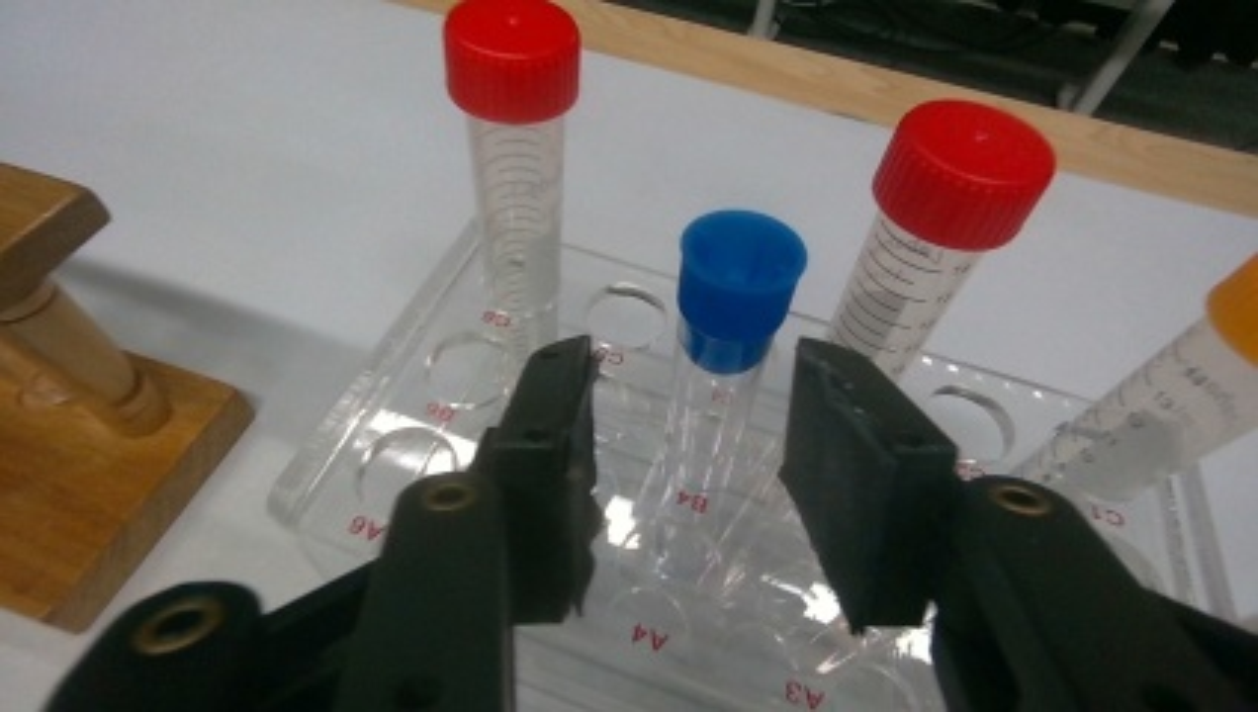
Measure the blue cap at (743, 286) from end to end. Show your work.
True span ~ 2.2 cm
Endpoints: (743, 212), (743, 369)
Span in pixels = 369 - 212 = 157 px
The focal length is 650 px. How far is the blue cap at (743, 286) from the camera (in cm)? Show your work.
Depth = focal length * true span / span in pixels = 650 * 2.2 / 157 = 9.1 cm
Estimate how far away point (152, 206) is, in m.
0.24
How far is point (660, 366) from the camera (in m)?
0.13
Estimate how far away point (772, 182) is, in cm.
28.0
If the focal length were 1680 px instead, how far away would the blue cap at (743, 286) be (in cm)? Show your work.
Depth = focal length * true span / span in pixels = 1680 * 2.2 / 157 = 23.5 cm
